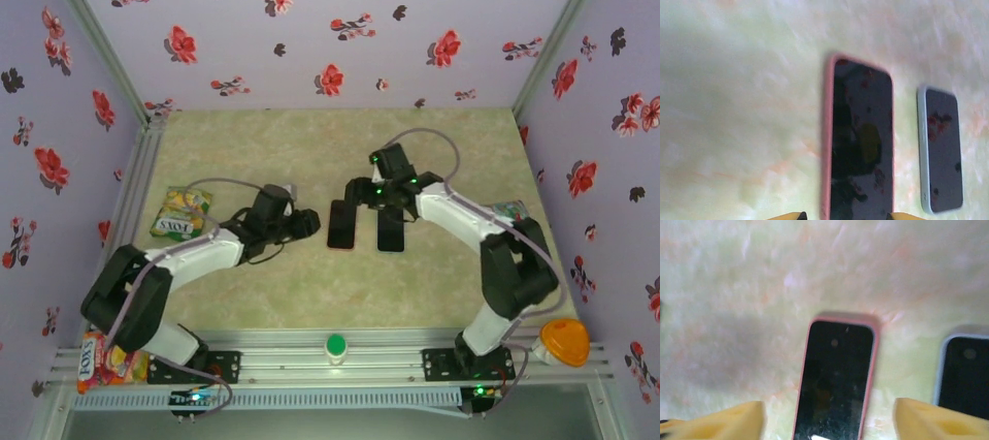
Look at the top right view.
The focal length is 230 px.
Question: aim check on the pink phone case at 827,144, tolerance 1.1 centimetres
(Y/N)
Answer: N

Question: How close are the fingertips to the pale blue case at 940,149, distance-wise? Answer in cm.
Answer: 20.6 centimetres

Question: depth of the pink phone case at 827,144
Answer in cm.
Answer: 18.3 centimetres

